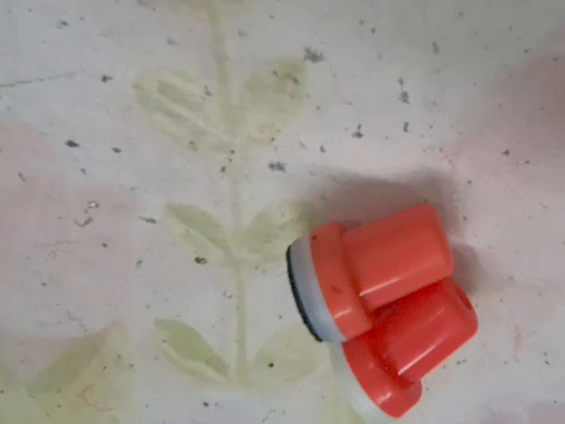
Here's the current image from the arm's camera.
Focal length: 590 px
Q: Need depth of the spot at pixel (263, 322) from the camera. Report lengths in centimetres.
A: approx. 17.6 centimetres
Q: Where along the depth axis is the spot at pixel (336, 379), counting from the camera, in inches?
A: approx. 7.0 inches
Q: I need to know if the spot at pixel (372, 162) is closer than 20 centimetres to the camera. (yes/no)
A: yes
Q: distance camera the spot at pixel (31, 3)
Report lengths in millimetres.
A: approx. 143 millimetres
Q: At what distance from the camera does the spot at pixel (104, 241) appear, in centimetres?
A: approx. 17.3 centimetres
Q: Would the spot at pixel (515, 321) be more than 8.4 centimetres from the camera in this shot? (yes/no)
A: yes
